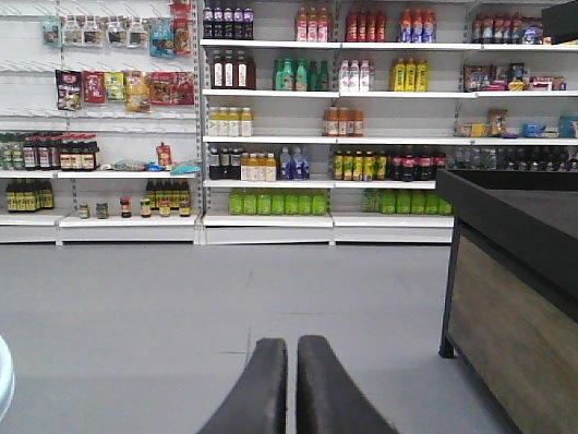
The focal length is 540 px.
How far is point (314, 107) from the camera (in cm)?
379.3
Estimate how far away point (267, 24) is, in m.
3.650
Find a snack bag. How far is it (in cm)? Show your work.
Location: (69, 80)
Edges: (68, 71), (68, 110)
Apparent size = 110 - 71 = 39 px
Real size: about 25.7 cm
Depth = focal length * real size / apparent size = 540 * 25.7 / 39 = 355.8 cm
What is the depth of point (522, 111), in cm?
380.7
